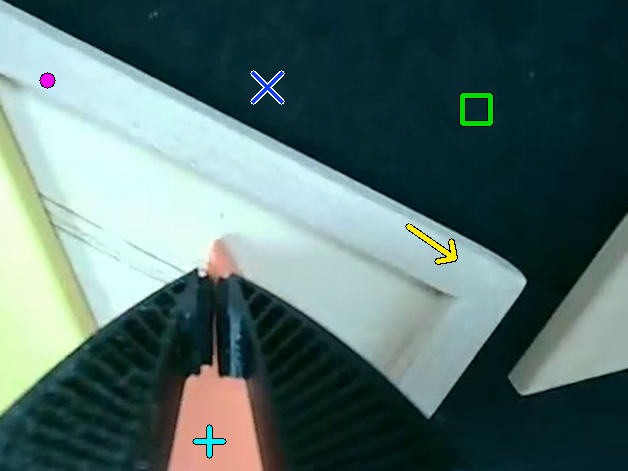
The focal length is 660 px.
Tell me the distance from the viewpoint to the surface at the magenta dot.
Roughly 11.1 centimetres.
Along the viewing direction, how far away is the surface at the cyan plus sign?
Roughly 13.8 centimetres.
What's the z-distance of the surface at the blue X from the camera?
Roughly 11.7 centimetres.
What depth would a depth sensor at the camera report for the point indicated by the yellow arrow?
Roughly 12.7 centimetres.
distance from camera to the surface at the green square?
Roughly 12.1 centimetres.
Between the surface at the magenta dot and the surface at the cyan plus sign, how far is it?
Roughly 7.9 centimetres.
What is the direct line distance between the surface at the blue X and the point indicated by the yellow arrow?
Roughly 4.8 centimetres.
